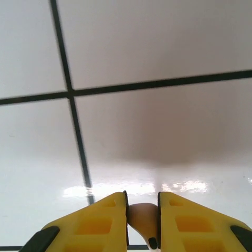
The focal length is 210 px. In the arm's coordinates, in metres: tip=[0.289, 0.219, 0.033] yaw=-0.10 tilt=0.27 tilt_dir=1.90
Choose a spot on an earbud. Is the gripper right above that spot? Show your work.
Earbud: at (144, 223)
Where the gripper would land: (143, 204)
Offset right in the image: about 0.001 m
Offset up in the image: about -0.006 m
Image right, in the arm's axes = (cos(yaw), sin(yaw)) = (cos(-0.10), sin(-0.10)) = (0.995, -0.100)
Image up, in the arm's axes = (-sin(yaw), cos(yaw)) = (0.100, 0.995)
Move = offset right * image right + offset up * image up = 0.001 * (0.995, -0.100) + (-0.006) * (0.100, 0.995) = (0.000, -0.006) m
Target = tip + move = (0.289, 0.219) + (0.000, -0.006) = (0.289, 0.213) m
Length of the move = sqrt(0.000^2 + (-0.006)^2) = 0.006 m
Lined up (within 0.02 m)? 0.006 < 0.02, so yes
